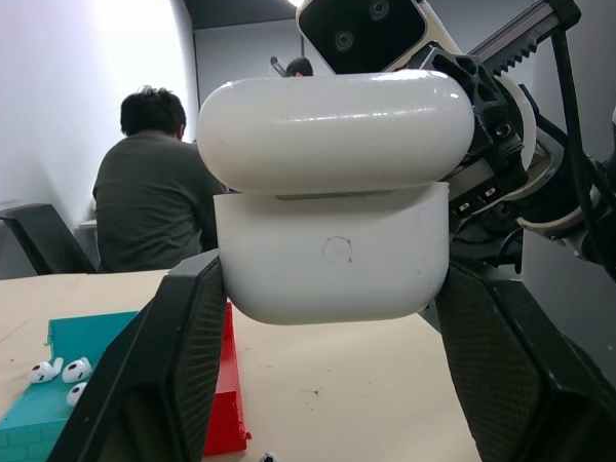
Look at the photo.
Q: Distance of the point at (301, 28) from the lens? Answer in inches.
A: 6.5in
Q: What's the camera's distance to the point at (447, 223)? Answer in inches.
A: 3.5in
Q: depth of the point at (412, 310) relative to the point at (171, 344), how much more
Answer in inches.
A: 0.9in
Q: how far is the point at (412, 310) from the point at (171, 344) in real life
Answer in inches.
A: 2.0in
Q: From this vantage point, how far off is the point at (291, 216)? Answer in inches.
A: 3.3in
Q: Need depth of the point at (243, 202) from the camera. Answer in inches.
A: 3.4in
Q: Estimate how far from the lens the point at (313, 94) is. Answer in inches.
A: 3.0in
